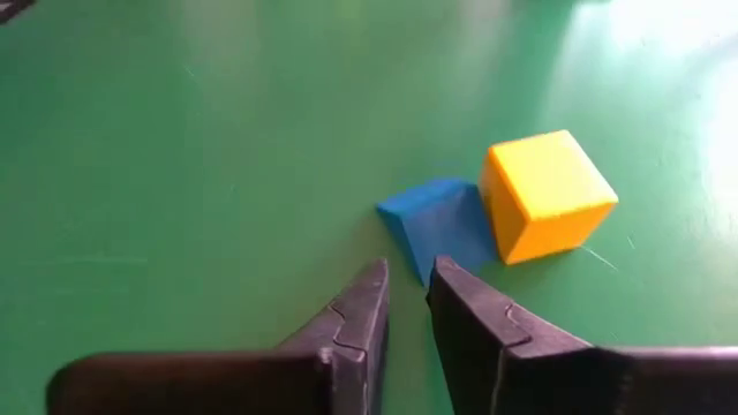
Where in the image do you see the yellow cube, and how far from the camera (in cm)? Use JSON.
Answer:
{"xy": [544, 191], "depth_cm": 11.0}

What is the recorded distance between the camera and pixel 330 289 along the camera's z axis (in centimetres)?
12.8

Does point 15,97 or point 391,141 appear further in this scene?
point 15,97

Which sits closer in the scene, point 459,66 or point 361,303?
point 361,303

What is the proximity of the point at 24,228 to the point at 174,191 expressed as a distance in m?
0.06

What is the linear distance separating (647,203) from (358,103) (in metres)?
0.13

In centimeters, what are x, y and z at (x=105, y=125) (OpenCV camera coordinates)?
(-13.2, -4.0, 17.9)

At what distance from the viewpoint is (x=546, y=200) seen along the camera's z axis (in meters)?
0.11

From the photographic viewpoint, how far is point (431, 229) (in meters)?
0.13

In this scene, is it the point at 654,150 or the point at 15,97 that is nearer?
the point at 654,150

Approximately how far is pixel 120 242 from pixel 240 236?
4.7cm

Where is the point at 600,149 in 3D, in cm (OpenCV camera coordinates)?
(9.3, -2.5, 15.8)

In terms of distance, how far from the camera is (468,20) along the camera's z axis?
217mm

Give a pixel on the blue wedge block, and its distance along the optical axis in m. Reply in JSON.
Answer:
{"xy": [437, 223], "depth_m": 0.127}

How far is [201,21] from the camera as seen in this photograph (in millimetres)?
228

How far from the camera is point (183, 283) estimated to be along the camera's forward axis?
132 mm

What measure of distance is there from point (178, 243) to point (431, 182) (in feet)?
0.33

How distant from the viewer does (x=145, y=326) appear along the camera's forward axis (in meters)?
0.12

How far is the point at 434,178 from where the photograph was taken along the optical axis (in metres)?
0.15
